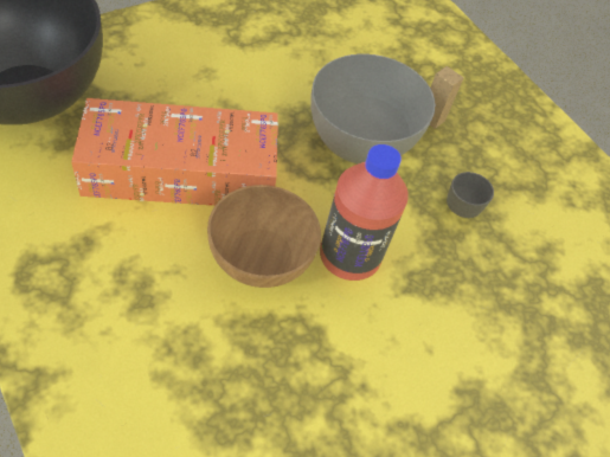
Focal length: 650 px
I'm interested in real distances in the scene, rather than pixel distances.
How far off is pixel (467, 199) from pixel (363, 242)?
about 19.8cm

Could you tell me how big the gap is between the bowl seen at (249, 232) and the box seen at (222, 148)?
about 0.5cm

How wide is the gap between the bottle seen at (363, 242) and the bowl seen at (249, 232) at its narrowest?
about 0.7cm

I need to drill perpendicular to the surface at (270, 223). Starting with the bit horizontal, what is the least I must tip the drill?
about 46 degrees

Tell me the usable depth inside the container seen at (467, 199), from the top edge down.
about 2.1cm

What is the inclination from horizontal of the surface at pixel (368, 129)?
about 0 degrees

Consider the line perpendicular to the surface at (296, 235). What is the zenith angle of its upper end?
about 49 degrees

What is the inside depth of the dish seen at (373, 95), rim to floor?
about 5.3cm

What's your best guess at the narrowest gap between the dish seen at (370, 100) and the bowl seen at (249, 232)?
about 10.0cm

